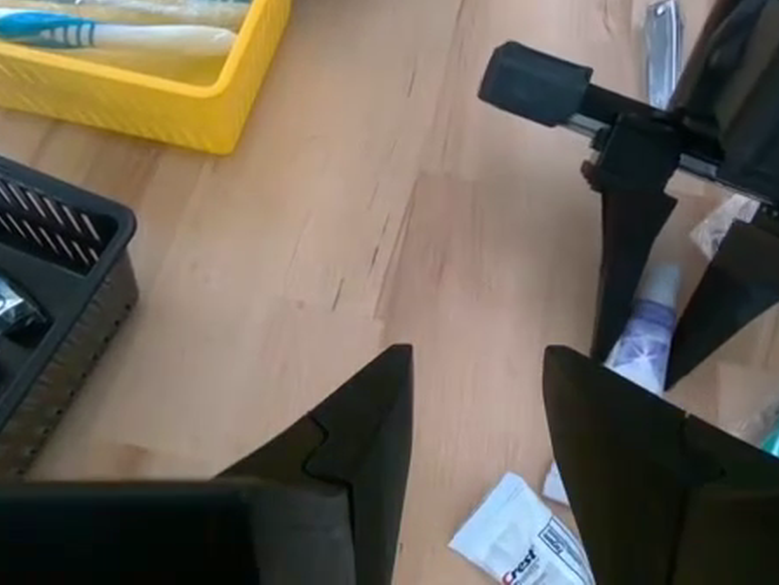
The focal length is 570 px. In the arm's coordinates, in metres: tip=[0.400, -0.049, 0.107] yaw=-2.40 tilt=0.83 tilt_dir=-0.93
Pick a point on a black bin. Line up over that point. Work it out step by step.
Black bin: at (49, 230)
Where the gripper would land: (429, 463)
Gap right in the picture ≈ -0.138 m
Gap up in the picture ≈ 0.072 m
Picture right, in the arm's axes = (cos(yaw), sin(yaw)) = (cos(-2.40), sin(-2.40)) = (-0.737, -0.675)
Picture up, in the arm's axes = (-sin(yaw), cos(yaw)) = (0.675, -0.737)
Move = gap right × picture right + gap up × picture up = -0.138 × (-0.737, -0.675) + 0.072 × (0.675, -0.737) = (0.150, 0.040) m
Goal = tip + move = (0.400, -0.049) + (0.150, 0.040) = (0.550, -0.009) m
Length of the move = √(0.150² + 0.040²) = 0.155 m
Lined up before the move (within 0.02 m)? 0.155 ≥ 0.02, so no
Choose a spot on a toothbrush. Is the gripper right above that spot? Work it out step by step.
Toothbrush: at (53, 30)
Where the gripper would land: (429, 463)
Gap right in the picture ≈ -0.145 m
Gap up in the picture ≈ 0.141 m
Picture right, in the arm's axes = (cos(yaw), sin(yaw)) = (cos(-2.40), sin(-2.40)) = (-0.737, -0.675)
Picture up, in the arm's axes = (-sin(yaw), cos(yaw)) = (0.675, -0.737)
Move = gap right × picture right + gap up × picture up = -0.145 × (-0.737, -0.675) + 0.141 × (0.675, -0.737) = (0.202, -0.006) m
Goal = tip + move = (0.400, -0.049) + (0.202, -0.006) = (0.602, -0.055) m
Length of the move = √(0.202² + (-0.006)²) = 0.202 m
Lined up (within 0.02 m)? 0.202 ≥ 0.02, so no
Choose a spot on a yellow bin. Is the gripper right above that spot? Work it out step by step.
Yellow bin: at (14, 77)
Where the gripper would land: (429, 463)
Gap right in the picture ≈ -0.160 m
Gap up in the picture ≈ 0.127 m
Picture right, in the arm's axes = (cos(yaw), sin(yaw)) = (cos(-2.40), sin(-2.40)) = (-0.737, -0.675)
Picture up, in the arm's axes = (-sin(yaw), cos(yaw)) = (0.675, -0.737)
Move = gap right × picture right + gap up × picture up = -0.160 × (-0.737, -0.675) + 0.127 × (0.675, -0.737) = (0.204, 0.014) m
Goal = tip + move = (0.400, -0.049) + (0.204, 0.014) = (0.604, -0.035) m
Length of the move = √(0.204² + 0.014²) = 0.204 m
Lined up (within 0.02 m)? 0.204 ≥ 0.02, so no
